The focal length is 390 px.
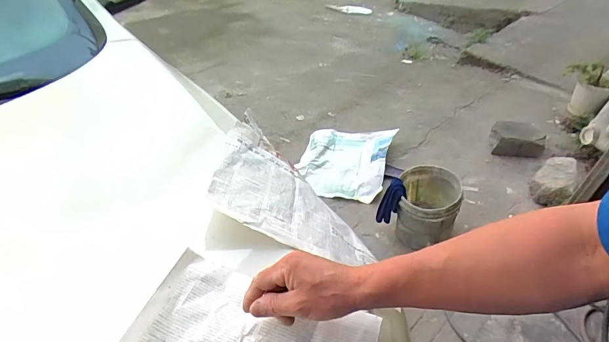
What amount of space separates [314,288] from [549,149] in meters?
2.329

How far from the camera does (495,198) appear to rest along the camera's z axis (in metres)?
1.876

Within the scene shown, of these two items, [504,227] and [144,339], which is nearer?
[504,227]

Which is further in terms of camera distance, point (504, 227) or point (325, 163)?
point (325, 163)

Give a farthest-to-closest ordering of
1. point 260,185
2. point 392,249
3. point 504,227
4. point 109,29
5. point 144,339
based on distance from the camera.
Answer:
point 392,249, point 109,29, point 260,185, point 144,339, point 504,227

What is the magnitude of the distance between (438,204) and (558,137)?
1140 mm

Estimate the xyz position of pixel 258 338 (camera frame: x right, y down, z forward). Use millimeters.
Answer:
(-53, 193, 450)

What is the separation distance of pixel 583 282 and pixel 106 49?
943 millimetres

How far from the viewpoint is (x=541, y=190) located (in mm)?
1869

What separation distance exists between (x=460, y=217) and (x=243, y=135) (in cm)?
132.1

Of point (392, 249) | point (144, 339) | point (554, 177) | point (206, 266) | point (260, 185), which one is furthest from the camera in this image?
point (554, 177)

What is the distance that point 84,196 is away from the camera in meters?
1.085

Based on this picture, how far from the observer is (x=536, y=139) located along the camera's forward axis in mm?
2232

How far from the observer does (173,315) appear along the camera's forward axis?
459 millimetres

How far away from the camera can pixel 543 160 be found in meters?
2.139

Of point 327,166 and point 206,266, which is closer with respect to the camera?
point 206,266

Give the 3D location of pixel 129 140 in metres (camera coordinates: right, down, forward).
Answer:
(-0.457, -0.080, 1.021)

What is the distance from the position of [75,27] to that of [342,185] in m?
1.358

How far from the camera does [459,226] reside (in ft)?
5.598

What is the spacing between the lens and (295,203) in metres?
0.650

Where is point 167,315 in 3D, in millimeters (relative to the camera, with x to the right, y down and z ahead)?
(-161, 169, 457)

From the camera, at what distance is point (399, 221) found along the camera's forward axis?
1.640 m

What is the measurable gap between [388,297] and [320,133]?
179.8 cm
